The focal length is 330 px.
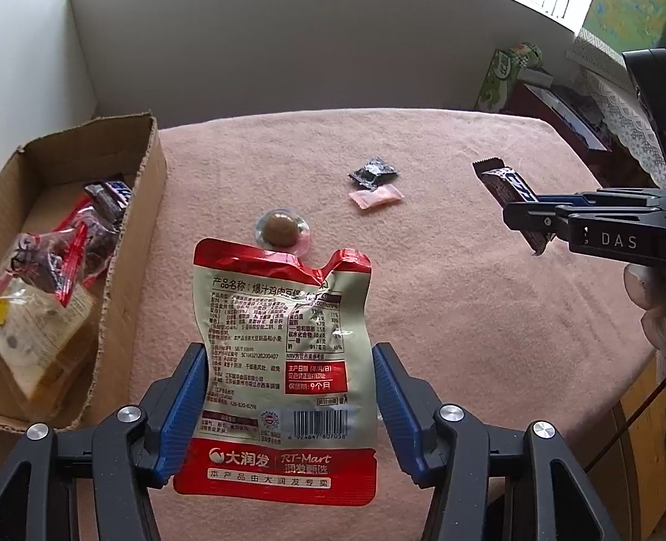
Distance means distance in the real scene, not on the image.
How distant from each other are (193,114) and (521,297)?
766 millimetres

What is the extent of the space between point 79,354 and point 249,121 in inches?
11.24

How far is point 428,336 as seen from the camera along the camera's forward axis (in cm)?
21.9

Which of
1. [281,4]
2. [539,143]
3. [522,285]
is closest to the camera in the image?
[522,285]

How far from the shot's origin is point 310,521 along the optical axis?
0.144m

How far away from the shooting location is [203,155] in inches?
11.32

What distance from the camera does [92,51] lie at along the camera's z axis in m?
0.445

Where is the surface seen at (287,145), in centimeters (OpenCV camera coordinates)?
(-4.3, -12.4, 31.0)

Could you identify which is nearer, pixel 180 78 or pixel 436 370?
pixel 436 370

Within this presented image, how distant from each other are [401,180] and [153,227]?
227 millimetres

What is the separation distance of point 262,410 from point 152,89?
29.98 inches

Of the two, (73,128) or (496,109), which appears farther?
(496,109)

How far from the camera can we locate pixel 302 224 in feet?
0.846

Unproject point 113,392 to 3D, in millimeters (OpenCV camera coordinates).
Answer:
(-112, 66, 137)

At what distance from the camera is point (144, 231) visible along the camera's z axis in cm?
20.4

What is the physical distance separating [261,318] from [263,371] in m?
0.019

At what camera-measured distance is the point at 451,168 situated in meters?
0.331

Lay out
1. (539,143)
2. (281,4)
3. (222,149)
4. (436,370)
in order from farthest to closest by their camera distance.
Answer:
1. (281,4)
2. (539,143)
3. (222,149)
4. (436,370)

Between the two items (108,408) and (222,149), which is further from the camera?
(222,149)

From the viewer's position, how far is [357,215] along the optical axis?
10.74 inches

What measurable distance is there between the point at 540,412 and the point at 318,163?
287 mm

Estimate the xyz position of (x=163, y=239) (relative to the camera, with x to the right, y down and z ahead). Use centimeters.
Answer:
(-13.0, -2.4, 23.2)

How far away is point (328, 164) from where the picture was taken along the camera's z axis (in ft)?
0.993
